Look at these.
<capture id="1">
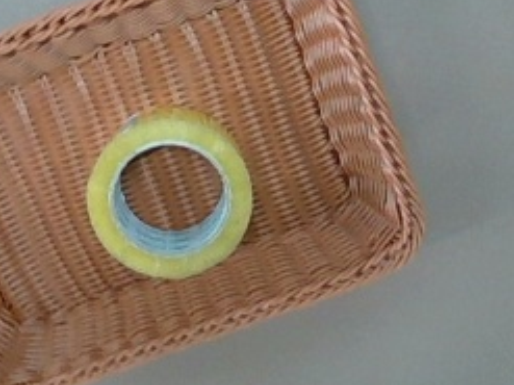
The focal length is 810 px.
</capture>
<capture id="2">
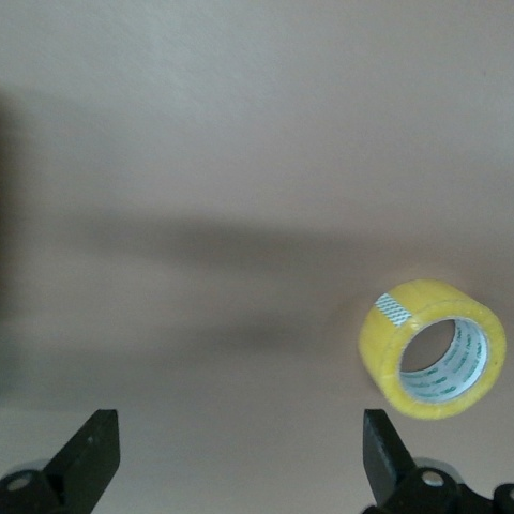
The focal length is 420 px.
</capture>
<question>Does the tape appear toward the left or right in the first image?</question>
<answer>Left.</answer>
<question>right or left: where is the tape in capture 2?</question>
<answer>Right.</answer>
